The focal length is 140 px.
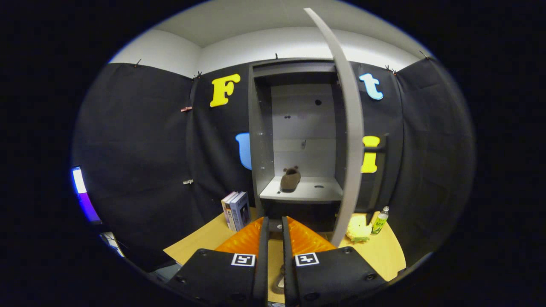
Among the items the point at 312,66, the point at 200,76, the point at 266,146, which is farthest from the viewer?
the point at 200,76

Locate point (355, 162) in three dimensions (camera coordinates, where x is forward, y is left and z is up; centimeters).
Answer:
(32.5, -20.6, -1.1)

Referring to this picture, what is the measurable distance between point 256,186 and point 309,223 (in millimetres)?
325

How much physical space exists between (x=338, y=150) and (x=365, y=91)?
0.666 meters

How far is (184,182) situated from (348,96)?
116.4 centimetres

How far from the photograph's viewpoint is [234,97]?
33.40 inches

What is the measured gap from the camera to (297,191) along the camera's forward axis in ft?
1.860

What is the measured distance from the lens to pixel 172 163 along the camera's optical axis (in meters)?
0.808

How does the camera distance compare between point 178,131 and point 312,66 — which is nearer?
point 312,66

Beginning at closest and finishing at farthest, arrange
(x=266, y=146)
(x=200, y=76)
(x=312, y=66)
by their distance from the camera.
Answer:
(x=312, y=66)
(x=266, y=146)
(x=200, y=76)

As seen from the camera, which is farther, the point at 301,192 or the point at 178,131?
the point at 178,131

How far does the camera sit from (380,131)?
82.7cm

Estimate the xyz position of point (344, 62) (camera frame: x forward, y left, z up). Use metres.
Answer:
(0.284, -0.203, 0.332)

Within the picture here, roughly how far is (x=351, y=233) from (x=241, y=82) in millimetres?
1262

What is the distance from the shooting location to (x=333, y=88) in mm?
620

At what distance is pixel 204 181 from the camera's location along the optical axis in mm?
993

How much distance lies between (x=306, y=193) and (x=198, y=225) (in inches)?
41.82

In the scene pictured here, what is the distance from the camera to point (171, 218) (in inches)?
28.34

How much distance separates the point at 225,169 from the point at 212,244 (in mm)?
586

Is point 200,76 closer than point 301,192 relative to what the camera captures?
No

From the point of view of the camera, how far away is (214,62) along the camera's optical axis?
0.884m

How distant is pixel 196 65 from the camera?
0.898m

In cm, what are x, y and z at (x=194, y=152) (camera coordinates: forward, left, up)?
(96.5, 64.8, 5.6)
